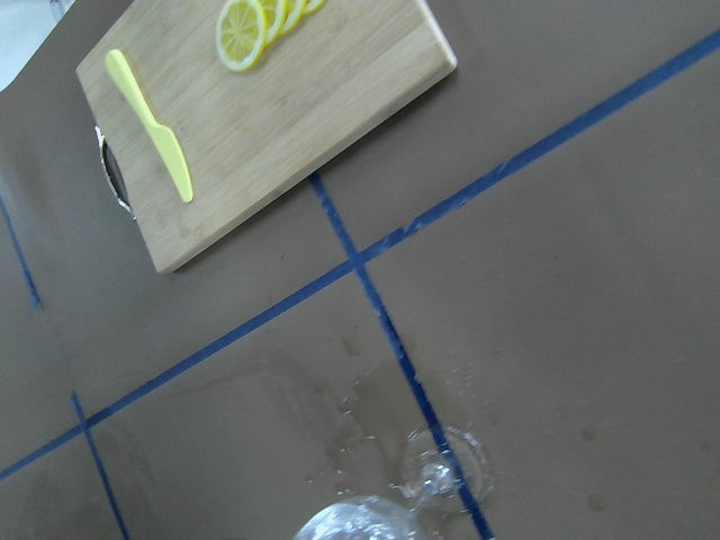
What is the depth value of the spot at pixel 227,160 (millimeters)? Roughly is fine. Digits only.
454
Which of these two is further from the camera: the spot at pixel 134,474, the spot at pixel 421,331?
spot at pixel 134,474
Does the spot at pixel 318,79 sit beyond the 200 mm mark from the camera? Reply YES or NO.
YES
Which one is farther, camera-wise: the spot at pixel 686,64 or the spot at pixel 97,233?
spot at pixel 97,233
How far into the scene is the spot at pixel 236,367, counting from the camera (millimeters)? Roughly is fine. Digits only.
486
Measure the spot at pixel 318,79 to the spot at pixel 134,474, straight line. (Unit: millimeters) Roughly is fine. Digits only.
453
